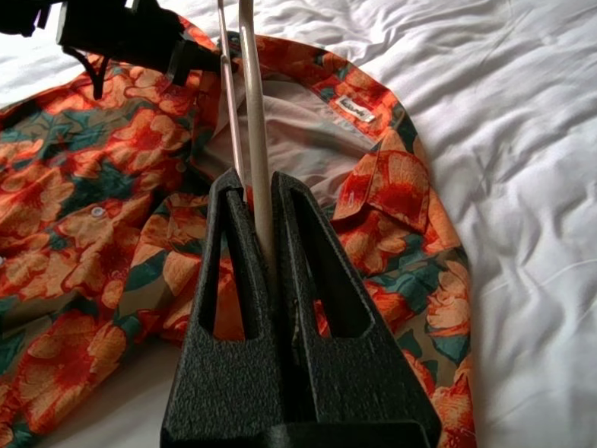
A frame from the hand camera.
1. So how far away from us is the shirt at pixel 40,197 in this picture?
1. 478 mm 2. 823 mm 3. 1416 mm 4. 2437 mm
1.
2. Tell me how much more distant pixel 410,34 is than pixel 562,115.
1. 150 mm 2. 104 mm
2.
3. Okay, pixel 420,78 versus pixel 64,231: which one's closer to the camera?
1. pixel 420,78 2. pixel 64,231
2.
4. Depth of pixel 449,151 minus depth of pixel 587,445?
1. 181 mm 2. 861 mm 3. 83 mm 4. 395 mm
1.
